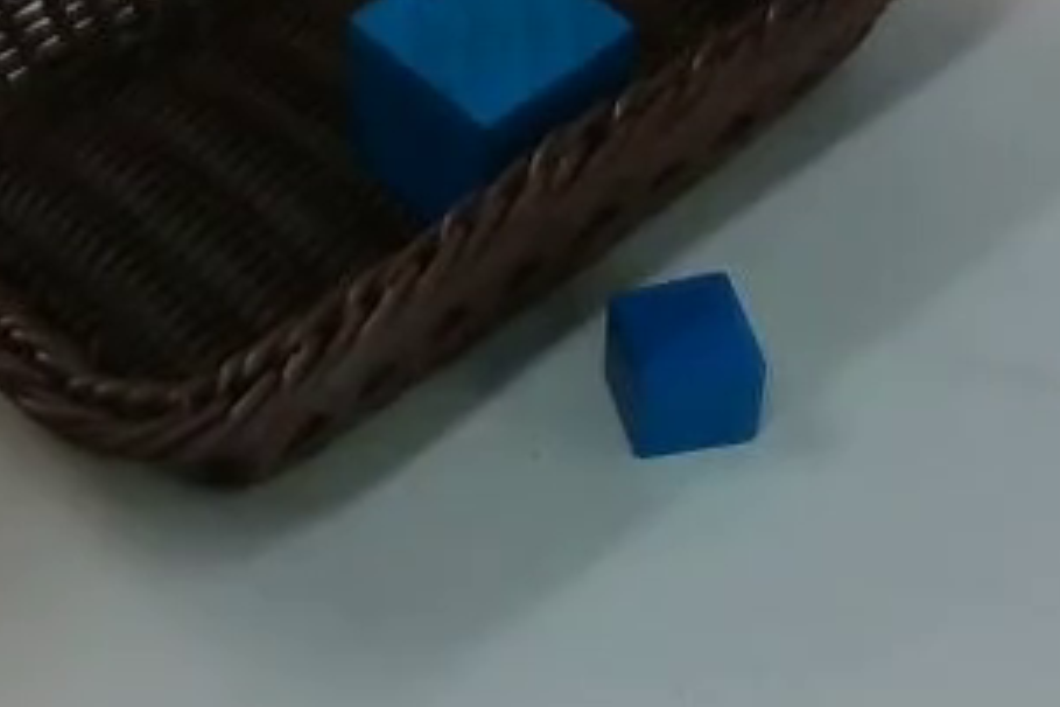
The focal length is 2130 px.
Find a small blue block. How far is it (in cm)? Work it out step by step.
Location: (687, 369)
Endpoints: (668, 282), (701, 446)
Span in the image = √((701 - 668)² + (446 - 282)²) = 167 px
Physical span ≈ 3.9 cm
Distance from the camera = focal length × physical span / span in the image = 2130 × 3.9 / 167 = 49.7 cm
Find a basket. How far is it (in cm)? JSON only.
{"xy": [57, 89], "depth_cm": 57.9}
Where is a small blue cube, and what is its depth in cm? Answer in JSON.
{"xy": [484, 50], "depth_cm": 50.1}
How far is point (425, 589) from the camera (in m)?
0.479
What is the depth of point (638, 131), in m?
0.480
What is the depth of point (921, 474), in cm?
49.0
